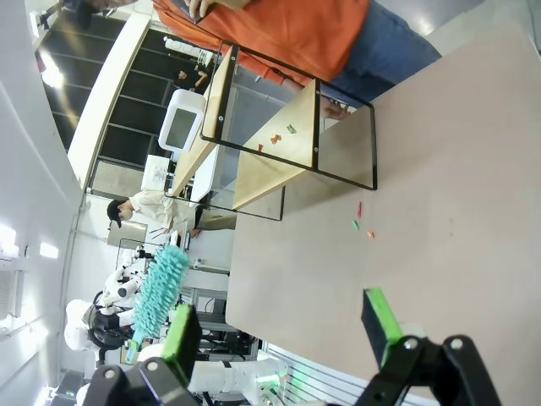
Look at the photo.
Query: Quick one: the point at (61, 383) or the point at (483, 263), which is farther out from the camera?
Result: point at (61, 383)
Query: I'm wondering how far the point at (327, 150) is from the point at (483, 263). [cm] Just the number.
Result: 51.1
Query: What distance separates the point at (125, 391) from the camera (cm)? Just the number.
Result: 8.6
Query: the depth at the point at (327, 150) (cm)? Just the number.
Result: 78.0
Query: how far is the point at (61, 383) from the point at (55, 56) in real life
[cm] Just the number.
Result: 649.9
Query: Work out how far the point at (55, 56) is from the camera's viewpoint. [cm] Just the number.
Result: 455.8
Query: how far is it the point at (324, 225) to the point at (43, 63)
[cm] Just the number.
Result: 633.9
